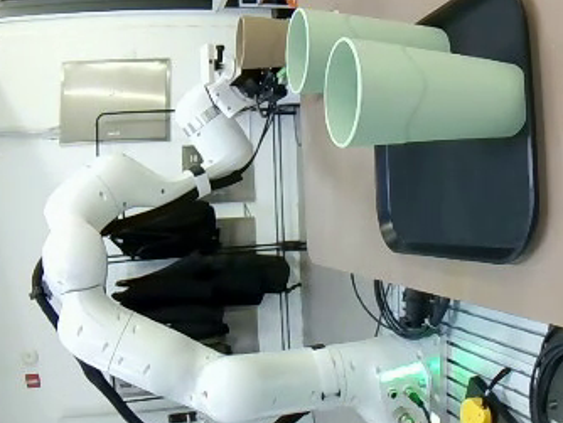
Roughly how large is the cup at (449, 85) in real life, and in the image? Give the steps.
True size ≈ 17.0 cm
Opposite edges: (324, 93), (522, 81)
Size in the image = sqrt((522 - 324)^2 + (93 - 81)^2) = 198 px
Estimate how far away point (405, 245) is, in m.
0.738
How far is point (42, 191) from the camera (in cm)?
368.1
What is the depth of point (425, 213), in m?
0.699
